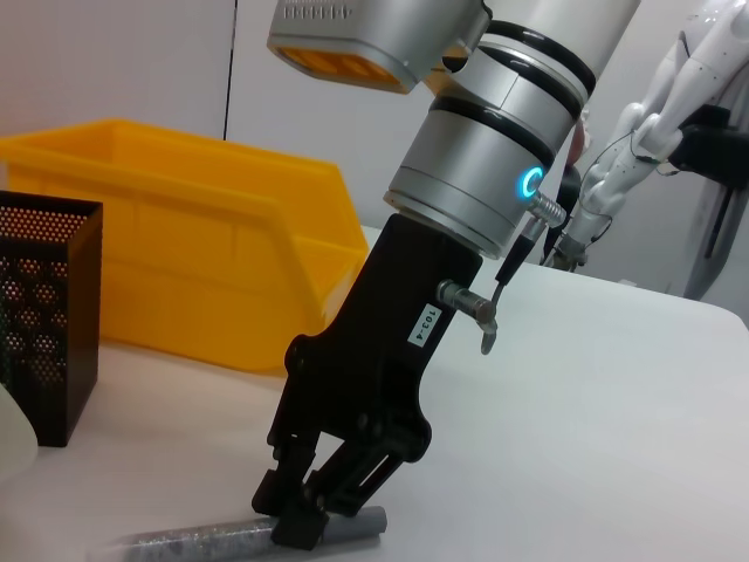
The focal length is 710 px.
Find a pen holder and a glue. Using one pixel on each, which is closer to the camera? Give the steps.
Pen holder: pixel (42, 316), depth ≈ 33.7 cm
Glue: pixel (199, 542), depth ≈ 30.0 cm
Depths: 30.0 < 33.7
Closer to the camera: glue
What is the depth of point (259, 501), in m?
0.31
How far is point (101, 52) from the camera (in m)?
0.72
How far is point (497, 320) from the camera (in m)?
0.62
